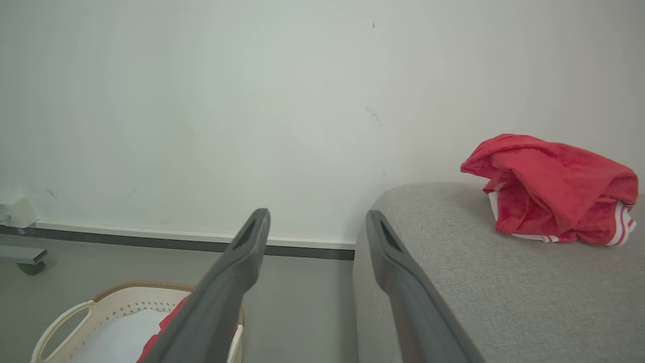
depth to the surface at 278,60 - 491 millimetres
camera-to-surface at 76,158 distance - 630 millimetres
the surface at 234,22 or the surface at 492,198 farther away - the surface at 234,22
the surface at 553,126/the surface at 564,242 farther from lens - the surface at 553,126
the surface at 151,253 camera depth - 754 millimetres
